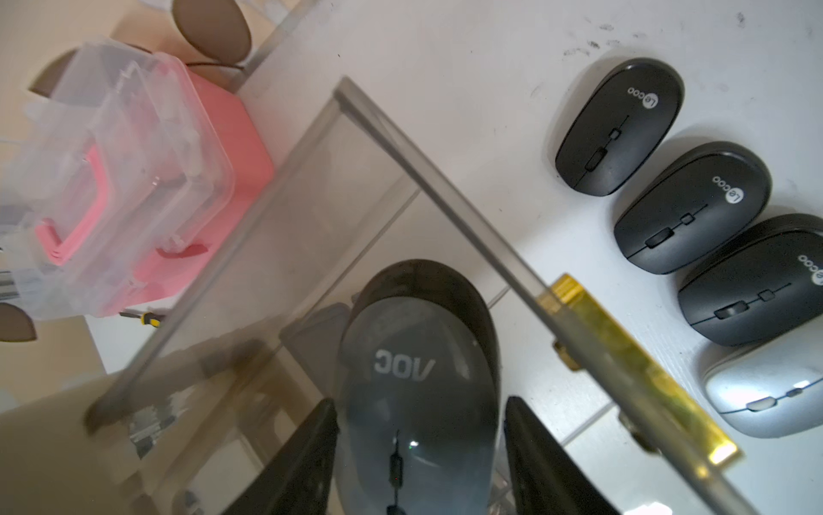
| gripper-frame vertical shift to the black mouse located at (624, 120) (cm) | 7.5 up |
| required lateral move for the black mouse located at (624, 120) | right |
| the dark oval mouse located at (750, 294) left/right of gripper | right |
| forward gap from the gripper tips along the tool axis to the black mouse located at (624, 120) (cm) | 16.1 |
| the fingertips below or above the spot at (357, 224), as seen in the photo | below |
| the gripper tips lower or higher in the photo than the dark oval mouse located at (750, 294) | lower |
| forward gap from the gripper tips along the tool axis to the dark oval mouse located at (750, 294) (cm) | 9.9 |
